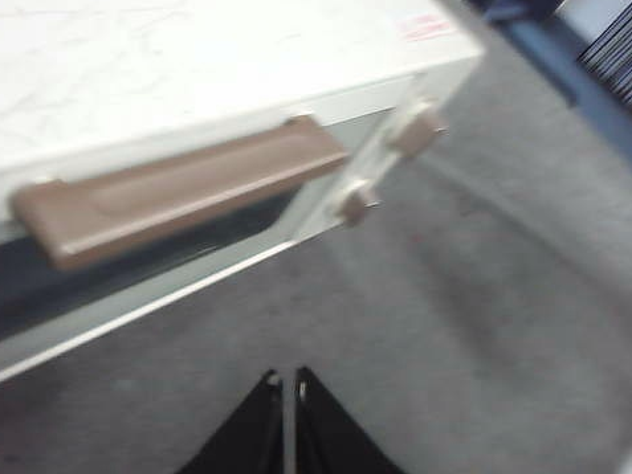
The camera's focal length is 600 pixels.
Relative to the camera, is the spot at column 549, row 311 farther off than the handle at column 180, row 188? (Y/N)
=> Y.
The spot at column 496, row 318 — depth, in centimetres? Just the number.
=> 54.3
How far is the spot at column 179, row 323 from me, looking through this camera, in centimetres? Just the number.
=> 39.0
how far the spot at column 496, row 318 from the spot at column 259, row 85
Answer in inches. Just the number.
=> 15.0
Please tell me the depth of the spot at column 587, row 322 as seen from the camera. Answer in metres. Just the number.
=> 0.605
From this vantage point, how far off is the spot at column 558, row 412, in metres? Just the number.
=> 0.512
